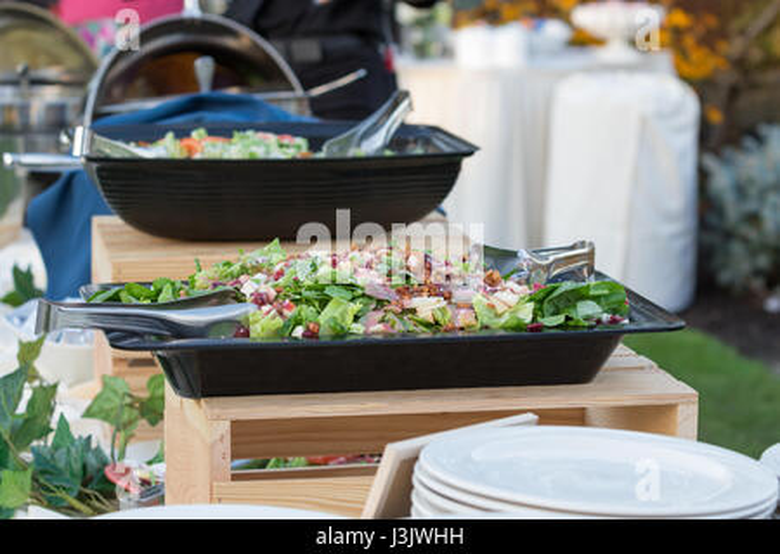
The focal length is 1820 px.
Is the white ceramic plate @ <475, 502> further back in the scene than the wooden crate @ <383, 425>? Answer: Nope.
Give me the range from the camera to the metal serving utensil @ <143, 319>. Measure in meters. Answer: 1.40
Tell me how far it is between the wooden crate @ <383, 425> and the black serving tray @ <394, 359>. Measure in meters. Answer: 0.14
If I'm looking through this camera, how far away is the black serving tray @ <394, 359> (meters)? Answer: 1.44
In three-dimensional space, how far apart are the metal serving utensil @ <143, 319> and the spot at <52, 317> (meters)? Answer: 0.07
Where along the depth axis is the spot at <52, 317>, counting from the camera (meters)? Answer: 1.38
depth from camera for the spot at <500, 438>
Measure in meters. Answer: 1.30
